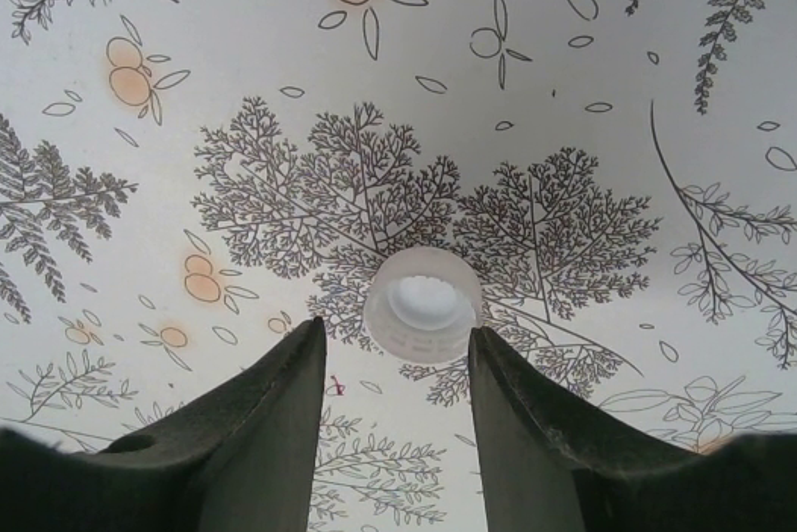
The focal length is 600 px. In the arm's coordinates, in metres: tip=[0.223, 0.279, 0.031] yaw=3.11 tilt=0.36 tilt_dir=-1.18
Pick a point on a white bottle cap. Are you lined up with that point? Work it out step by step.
White bottle cap: at (421, 309)
Where the gripper would land: (405, 301)
Error right in the picture ≈ 0.005 m
Error up in the picture ≈ -0.003 m
Picture right, in the arm's axes = (cos(yaw), sin(yaw)) = (cos(3.11), sin(3.11)) = (-1.000, 0.032)
Picture up, in the arm's axes = (-sin(yaw), cos(yaw)) = (-0.032, -1.000)
Move = error right · picture right + error up · picture up = 0.005 · (-1.000, 0.032) + (-0.003) · (-0.032, -1.000) = (-0.005, 0.003) m
Target = tip + move = (0.223, 0.279) + (-0.005, 0.003) = (0.218, 0.282) m
Length of the move = √((-0.005)² + 0.003²) = 0.006 m
Lined up (within 0.02 m)? 0.006 < 0.02, so yes
